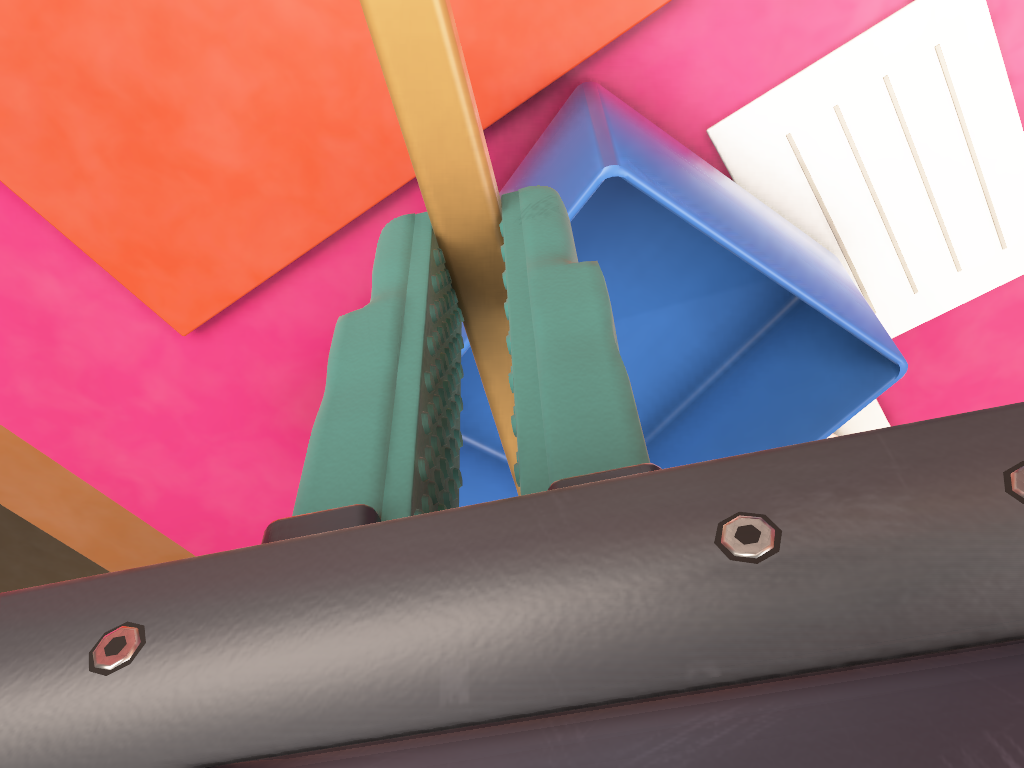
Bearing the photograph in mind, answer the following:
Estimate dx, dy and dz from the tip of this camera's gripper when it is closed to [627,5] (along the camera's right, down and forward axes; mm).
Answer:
(67, -176, 281)

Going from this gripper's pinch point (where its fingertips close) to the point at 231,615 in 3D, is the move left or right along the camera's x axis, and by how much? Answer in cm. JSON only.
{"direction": "left", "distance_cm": 1.7}

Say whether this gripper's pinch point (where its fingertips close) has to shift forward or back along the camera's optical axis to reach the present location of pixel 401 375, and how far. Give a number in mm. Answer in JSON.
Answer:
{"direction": "back", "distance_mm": 43}

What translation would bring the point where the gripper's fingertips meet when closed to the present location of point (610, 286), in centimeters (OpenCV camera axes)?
(7.2, -4.1, 39.8)

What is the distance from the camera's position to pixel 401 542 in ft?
0.220

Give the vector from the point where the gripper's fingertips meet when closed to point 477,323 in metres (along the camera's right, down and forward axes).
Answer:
(-0.001, 0.014, -0.001)

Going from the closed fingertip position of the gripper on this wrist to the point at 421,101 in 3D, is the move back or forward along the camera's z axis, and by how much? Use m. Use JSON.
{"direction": "back", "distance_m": 0.027}

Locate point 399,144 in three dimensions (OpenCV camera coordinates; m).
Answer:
(-0.066, -0.140, 0.475)

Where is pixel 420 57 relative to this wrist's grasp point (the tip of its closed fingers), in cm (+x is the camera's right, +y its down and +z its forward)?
(-0.8, -2.3, -3.1)

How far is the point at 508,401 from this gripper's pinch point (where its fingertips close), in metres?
0.031

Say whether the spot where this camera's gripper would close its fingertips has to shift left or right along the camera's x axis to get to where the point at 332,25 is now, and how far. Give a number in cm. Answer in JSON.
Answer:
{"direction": "left", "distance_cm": 9.0}

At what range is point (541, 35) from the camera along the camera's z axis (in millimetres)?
440

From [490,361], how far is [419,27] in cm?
6.1

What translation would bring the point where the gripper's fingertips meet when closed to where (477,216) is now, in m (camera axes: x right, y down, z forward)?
(0.000, -0.003, -0.015)

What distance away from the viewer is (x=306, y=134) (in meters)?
0.470

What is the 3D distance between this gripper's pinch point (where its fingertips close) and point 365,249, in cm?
39.7

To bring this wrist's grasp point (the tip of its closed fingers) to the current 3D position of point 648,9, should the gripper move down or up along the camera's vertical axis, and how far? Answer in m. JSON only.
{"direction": "up", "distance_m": 0.175}

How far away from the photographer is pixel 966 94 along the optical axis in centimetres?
47.8
